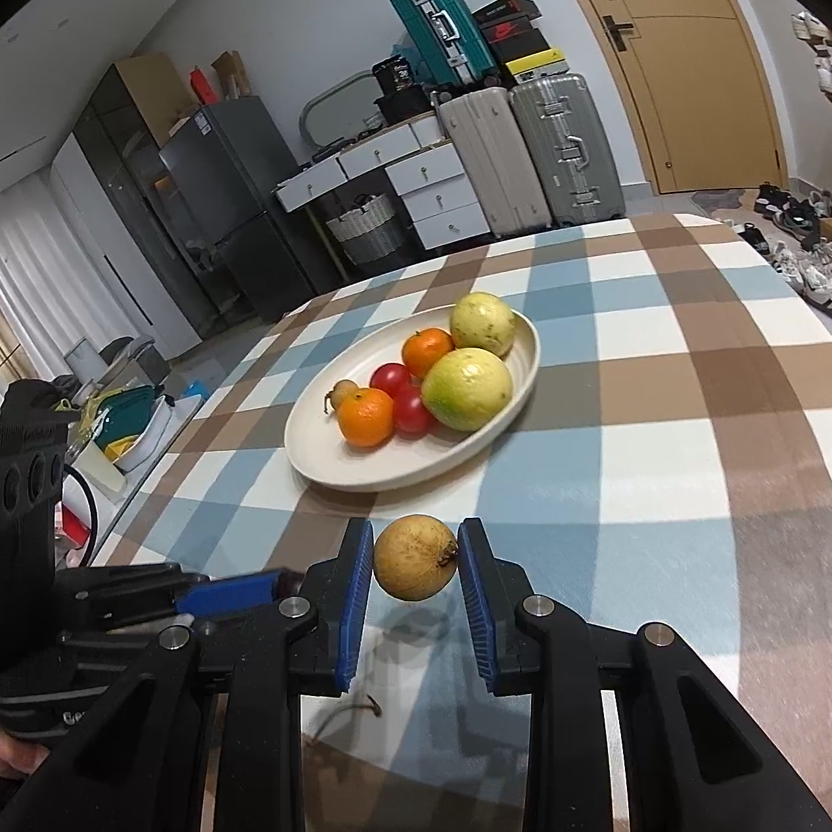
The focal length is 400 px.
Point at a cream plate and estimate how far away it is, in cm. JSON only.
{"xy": [329, 464], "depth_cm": 28.3}
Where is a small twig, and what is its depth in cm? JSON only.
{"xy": [355, 711], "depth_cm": 15.0}
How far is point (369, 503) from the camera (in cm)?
24.7
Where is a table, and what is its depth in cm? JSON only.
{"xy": [691, 405], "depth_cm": 19.2}
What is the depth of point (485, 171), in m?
1.472
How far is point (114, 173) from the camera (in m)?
1.807
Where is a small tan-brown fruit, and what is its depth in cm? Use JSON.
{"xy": [415, 558], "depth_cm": 11.8}
